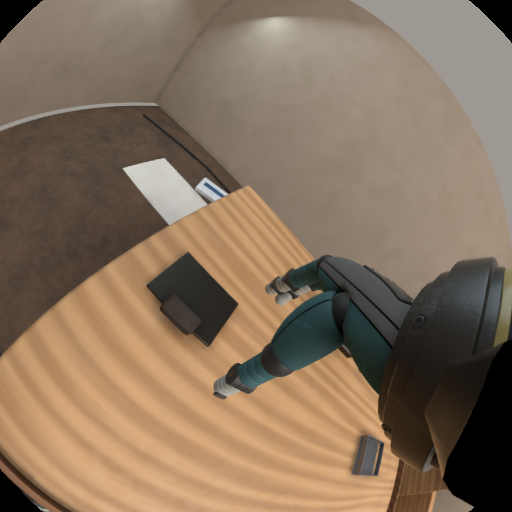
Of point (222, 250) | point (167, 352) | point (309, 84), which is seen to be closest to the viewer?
point (167, 352)

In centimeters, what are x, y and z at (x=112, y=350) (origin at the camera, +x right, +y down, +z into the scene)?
(-19.2, 12.7, 20.0)

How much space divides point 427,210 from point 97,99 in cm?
376.6

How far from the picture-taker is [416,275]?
1859mm

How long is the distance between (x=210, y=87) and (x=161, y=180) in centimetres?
137.4

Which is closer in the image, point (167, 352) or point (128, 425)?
point (128, 425)

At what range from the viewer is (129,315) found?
242 mm

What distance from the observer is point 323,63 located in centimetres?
120.2

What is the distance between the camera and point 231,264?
42.8 cm

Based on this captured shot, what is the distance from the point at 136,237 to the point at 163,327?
3.451 ft

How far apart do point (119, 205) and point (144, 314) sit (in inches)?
47.47

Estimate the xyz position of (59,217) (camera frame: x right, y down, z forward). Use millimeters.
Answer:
(-1161, -227, 764)

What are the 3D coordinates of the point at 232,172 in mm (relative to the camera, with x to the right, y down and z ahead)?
(-274, -974, 2195)

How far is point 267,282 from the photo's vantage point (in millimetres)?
474

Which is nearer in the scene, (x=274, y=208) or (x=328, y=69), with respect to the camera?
(x=328, y=69)

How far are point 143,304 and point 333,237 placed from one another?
6.999 feet

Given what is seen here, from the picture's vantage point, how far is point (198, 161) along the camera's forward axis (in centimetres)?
192.3

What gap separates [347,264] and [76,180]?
161.1cm

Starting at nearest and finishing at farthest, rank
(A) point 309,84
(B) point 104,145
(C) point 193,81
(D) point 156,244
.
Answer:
(D) point 156,244
(B) point 104,145
(A) point 309,84
(C) point 193,81

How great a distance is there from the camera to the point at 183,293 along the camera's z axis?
31.4cm

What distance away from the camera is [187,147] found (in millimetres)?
1944

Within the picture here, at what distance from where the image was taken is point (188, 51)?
1.48 m

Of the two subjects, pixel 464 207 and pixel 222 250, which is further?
pixel 464 207
